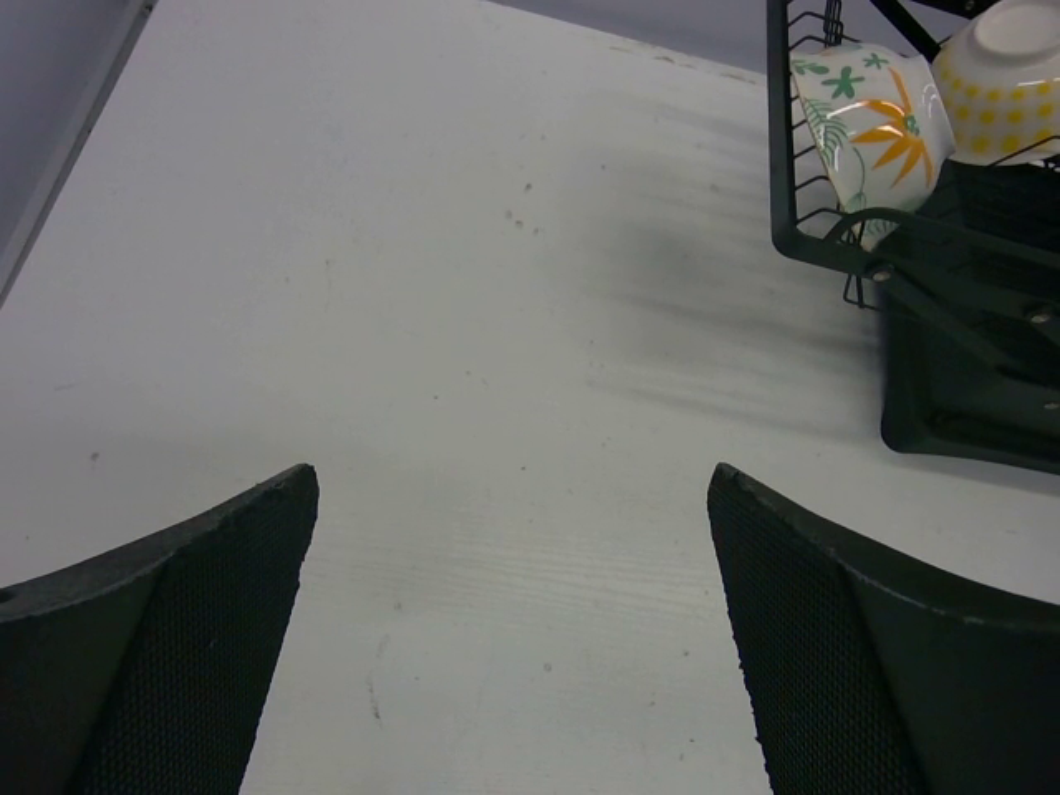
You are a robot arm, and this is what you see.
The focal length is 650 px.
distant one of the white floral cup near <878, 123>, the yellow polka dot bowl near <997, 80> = the yellow polka dot bowl
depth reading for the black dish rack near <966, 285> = 32.4 centimeters
